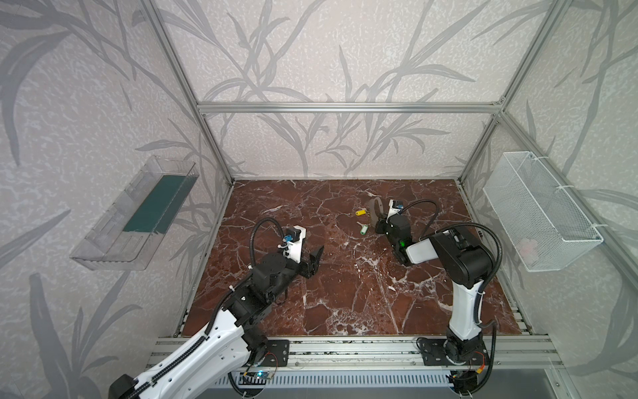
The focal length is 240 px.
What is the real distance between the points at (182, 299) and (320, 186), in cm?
72.2
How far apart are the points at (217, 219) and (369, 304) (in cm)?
77.4
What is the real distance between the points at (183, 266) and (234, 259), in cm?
17.8
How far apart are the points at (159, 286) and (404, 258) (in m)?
0.800
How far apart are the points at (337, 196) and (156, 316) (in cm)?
79.9
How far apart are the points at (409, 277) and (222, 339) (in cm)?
66.4
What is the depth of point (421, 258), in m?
0.722
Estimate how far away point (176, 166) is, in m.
0.882
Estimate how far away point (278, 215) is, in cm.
109.7
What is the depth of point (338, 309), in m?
0.845
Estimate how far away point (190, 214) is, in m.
0.963
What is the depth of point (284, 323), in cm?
81.3
